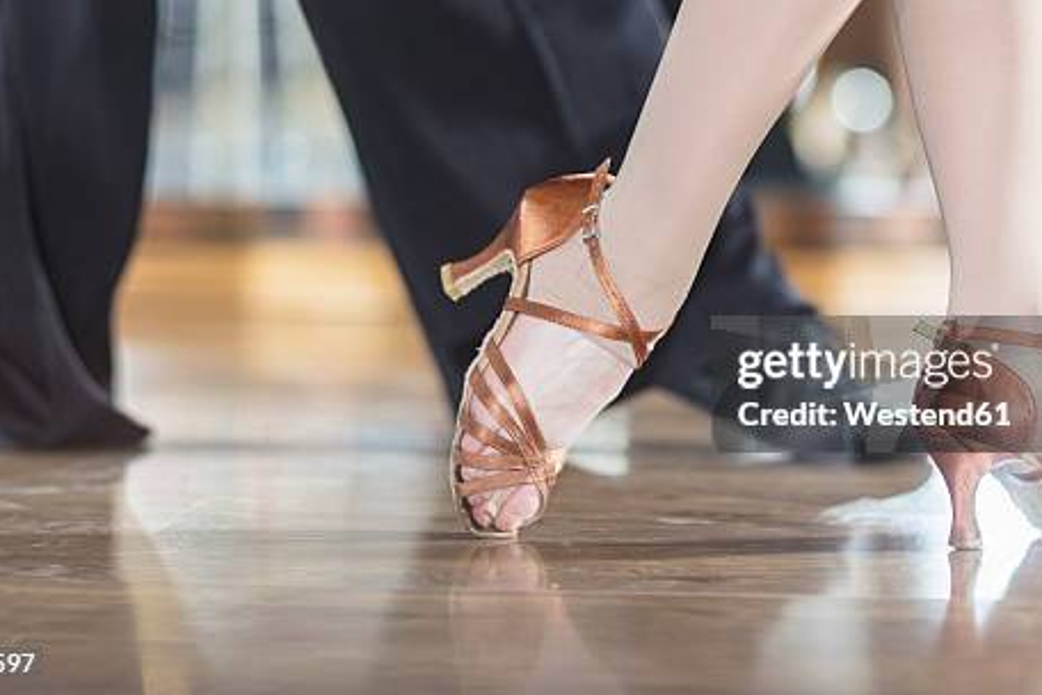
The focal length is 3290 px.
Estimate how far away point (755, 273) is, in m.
2.34
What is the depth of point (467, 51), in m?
2.36
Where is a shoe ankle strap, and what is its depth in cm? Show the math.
Pixel: (604, 280)
Endpoints: (595, 170), (636, 366)
Size in the image = sqrt((636 - 595)^2 + (366 - 170)^2) = 200 px
True size: about 11.6 cm
Distance from the camera = focal length * true size / size in the image = 3290 * 11.6 / 200 = 190.8 cm
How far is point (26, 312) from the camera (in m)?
2.39
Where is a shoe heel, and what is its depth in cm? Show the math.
Pixel: (963, 494)
Endpoints: (960, 453), (965, 547)
Size in the image = sqrt((965 - 960)^2 + (547 - 453)^2) = 94 px
True size: about 5.4 cm
Distance from the camera = focal length * true size / size in the image = 3290 * 5.4 / 94 = 189.0 cm
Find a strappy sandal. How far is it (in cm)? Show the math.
Pixel: (508, 398)
Endpoints: (481, 536), (572, 174)
Size in the image = sqrt((572 - 481)^2 + (536 - 174)^2) = 373 px
True size: about 21.7 cm
Distance from the camera = focal length * true size / size in the image = 3290 * 21.7 / 373 = 191.4 cm
